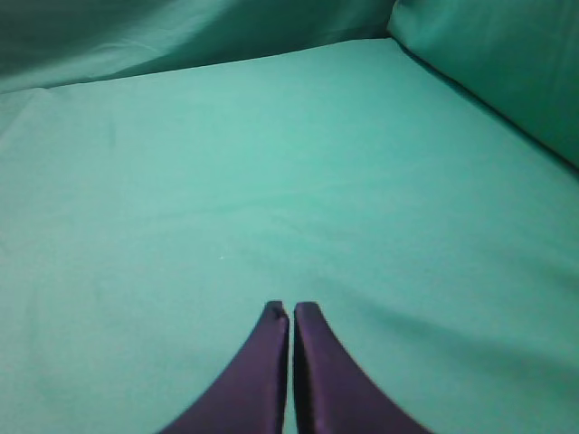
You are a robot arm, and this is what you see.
Ranking the point at (143,410) and the point at (109,42) by depth, the farther comes out as the point at (109,42).
The estimated depth of the point at (472,202) from the camera is 35.2cm.
The distance from the camera to the point at (450,391) comes out to 24.0cm.
Of the pair the point at (494,268) and the point at (123,59), the one farther out is the point at (123,59).
The camera sees the point at (74,400) at a depth of 26.0cm.
